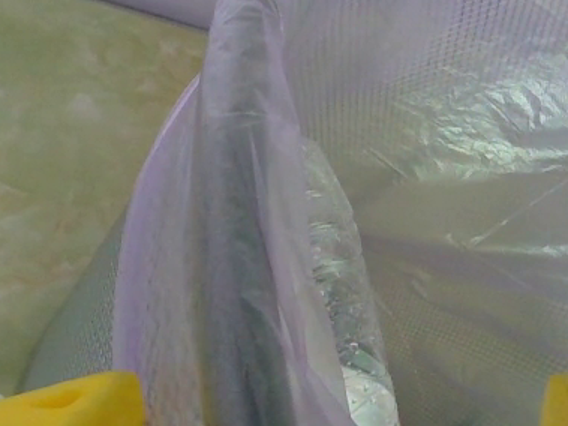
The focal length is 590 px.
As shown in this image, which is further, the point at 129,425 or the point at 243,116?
the point at 129,425

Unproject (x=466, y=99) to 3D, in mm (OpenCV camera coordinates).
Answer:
(78, -48, 242)

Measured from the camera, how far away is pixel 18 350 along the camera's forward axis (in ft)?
1.01

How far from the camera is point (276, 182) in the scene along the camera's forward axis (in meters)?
0.07

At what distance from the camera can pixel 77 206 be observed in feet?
1.15

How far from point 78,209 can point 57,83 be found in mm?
84

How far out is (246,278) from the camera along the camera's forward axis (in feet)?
0.20

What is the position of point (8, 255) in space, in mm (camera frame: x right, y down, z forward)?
(-143, 22, 321)

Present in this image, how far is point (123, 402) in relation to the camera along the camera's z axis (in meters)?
0.09

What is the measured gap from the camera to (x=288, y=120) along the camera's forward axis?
0.233 feet

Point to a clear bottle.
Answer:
[346,318]

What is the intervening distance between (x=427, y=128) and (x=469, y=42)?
48 millimetres

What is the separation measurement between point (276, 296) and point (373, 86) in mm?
173

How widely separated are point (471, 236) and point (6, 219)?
0.24 m

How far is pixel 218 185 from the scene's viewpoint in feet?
0.21

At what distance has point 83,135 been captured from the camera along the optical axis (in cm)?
36.7

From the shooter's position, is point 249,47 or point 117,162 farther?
point 117,162

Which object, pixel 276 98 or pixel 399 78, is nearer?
pixel 276 98
